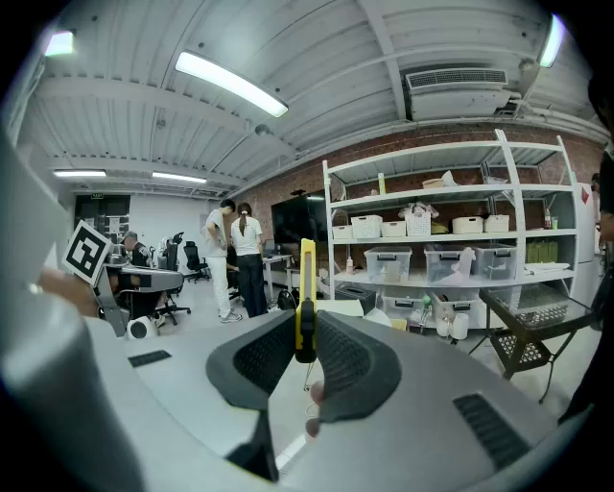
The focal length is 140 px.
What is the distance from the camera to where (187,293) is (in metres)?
2.668

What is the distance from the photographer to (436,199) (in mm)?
1222

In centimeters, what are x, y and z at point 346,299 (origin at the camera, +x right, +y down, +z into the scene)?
(21.2, 30.7, 76.1)

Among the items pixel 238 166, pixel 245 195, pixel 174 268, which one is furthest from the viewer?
pixel 245 195

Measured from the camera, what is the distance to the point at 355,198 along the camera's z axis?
211.3 cm

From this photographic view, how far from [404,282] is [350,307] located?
0.873 metres

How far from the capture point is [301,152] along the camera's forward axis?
250.6 centimetres

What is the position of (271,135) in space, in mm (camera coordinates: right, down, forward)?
(-653, -1881, 2157)

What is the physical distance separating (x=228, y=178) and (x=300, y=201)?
2.943m

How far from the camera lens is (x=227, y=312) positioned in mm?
1776

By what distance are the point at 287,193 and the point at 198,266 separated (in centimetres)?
337.5

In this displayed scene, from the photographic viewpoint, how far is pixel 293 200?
2.248m

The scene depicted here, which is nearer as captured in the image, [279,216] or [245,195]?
[279,216]

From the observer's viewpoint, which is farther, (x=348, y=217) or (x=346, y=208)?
(x=348, y=217)

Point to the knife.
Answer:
(307, 293)

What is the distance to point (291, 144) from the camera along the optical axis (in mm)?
2578

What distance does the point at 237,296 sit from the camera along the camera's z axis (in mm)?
2596

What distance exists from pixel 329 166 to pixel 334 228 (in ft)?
4.448
